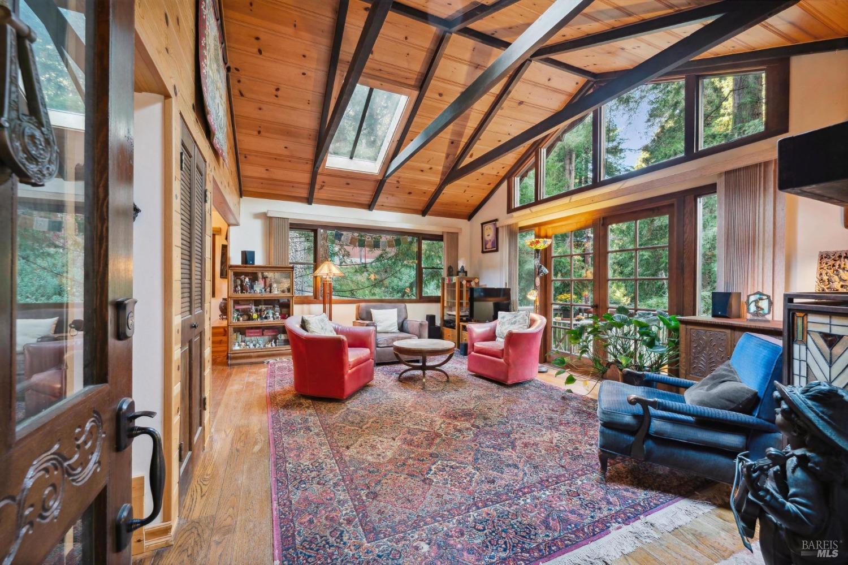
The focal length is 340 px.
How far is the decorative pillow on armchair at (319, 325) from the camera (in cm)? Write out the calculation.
Edges: (302, 324), (332, 324)
Real span ≈ 33.0 cm
Span in pixels = 332 − 302 = 30 px
Distance from the camera = focal length × real span / span in pixels = 340 × 33.0 / 30 = 374.0 cm
